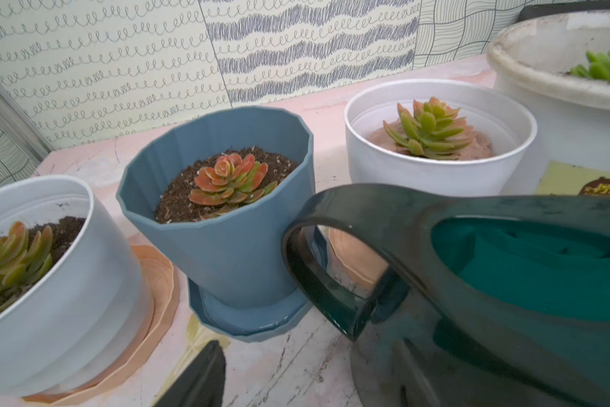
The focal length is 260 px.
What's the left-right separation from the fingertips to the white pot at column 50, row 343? 5.8 in left.
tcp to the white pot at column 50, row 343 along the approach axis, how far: 1.6 in.
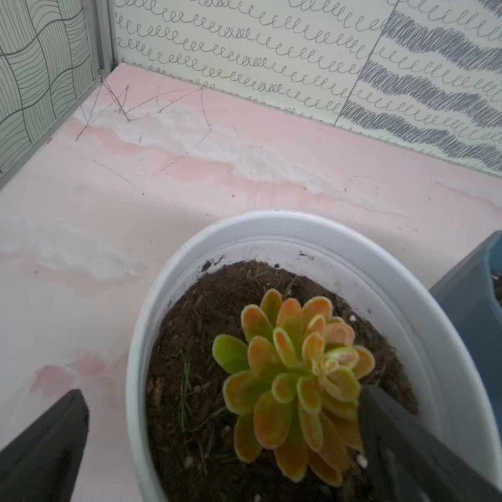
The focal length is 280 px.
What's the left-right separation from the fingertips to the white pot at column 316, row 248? 2.0 in right.
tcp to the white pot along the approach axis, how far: 2.8 in.
